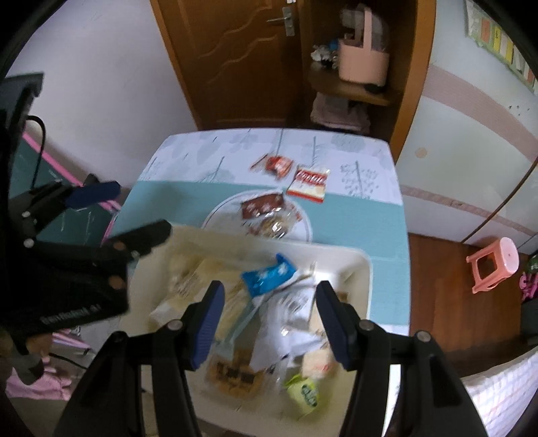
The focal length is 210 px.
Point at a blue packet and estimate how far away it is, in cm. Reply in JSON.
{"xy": [269, 274], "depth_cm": 26.5}
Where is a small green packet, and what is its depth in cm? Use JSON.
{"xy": [306, 392], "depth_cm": 21.0}
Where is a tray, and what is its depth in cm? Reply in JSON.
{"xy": [363, 269], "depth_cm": 23.5}
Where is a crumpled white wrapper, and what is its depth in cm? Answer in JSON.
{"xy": [293, 323], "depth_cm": 22.0}
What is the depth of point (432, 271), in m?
0.885
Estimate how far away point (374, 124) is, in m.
0.709
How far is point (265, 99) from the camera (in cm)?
116.0
